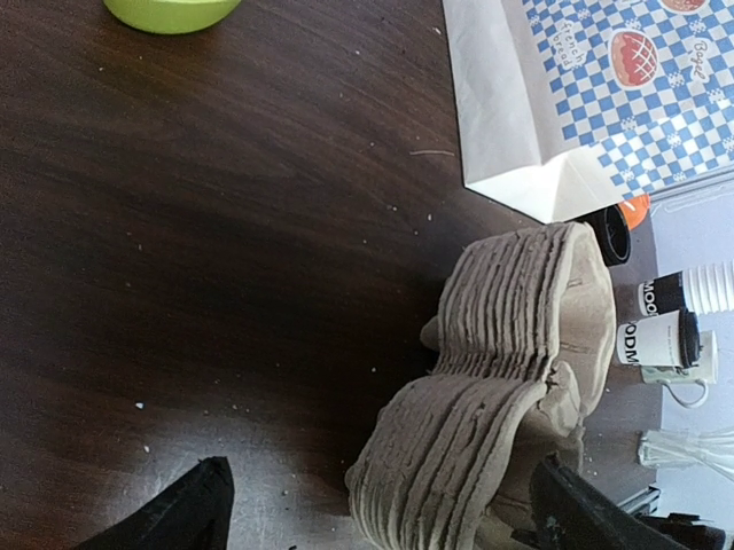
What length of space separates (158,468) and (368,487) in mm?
106

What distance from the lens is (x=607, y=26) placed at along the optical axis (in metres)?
0.219

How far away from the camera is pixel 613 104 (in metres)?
0.224

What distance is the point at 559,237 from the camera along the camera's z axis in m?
0.191

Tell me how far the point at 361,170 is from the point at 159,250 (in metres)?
0.147

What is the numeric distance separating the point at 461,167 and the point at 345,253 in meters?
0.155

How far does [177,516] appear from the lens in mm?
64

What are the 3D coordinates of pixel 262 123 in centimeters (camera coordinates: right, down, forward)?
(-7.3, -10.3, 22.2)

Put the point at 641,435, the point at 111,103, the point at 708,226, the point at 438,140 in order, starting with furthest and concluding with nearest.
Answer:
the point at 708,226
the point at 641,435
the point at 438,140
the point at 111,103

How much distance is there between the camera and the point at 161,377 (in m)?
0.168

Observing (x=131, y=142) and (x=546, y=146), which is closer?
(x=131, y=142)

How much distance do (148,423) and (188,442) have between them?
2.3 centimetres

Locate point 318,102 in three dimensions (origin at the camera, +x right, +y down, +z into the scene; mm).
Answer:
(-42, -130, 250)

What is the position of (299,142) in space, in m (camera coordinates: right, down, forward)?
(-0.051, -0.093, 0.236)

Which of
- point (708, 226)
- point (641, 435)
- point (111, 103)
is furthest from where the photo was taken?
point (708, 226)

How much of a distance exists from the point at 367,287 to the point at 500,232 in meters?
0.167

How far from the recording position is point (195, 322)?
183 mm

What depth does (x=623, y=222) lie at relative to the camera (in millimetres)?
469

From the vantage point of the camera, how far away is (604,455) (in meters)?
0.439

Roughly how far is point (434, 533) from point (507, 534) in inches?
3.07

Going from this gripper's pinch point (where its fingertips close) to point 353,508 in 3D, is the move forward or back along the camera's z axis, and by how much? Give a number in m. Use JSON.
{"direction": "forward", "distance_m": 0.066}

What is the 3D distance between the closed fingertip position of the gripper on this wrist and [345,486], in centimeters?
14.5

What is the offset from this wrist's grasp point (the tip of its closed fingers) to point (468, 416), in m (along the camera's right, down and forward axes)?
(0.037, 0.002, 0.058)

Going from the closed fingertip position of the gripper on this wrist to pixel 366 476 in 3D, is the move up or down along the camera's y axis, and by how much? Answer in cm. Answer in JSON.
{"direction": "down", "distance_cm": 3.3}

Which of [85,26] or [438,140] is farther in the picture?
[438,140]

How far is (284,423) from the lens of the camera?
0.202 m

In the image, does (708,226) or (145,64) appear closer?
(145,64)
